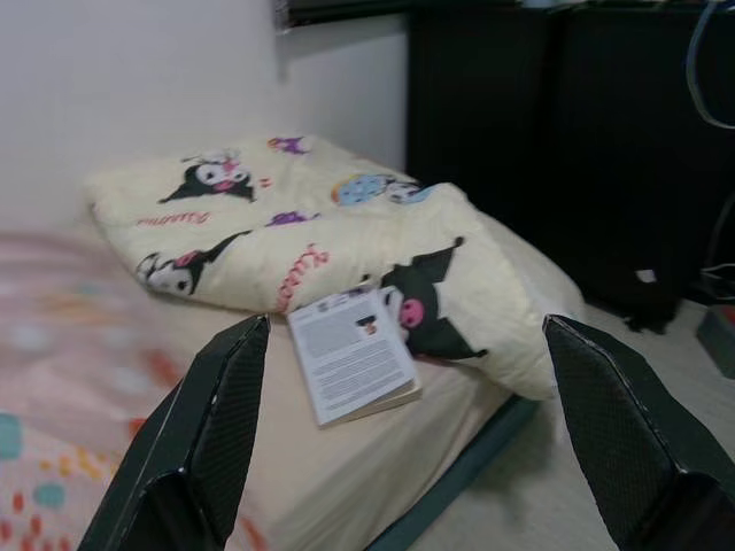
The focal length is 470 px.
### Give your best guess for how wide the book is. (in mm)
roughly 155 mm

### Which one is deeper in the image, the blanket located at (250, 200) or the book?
the blanket

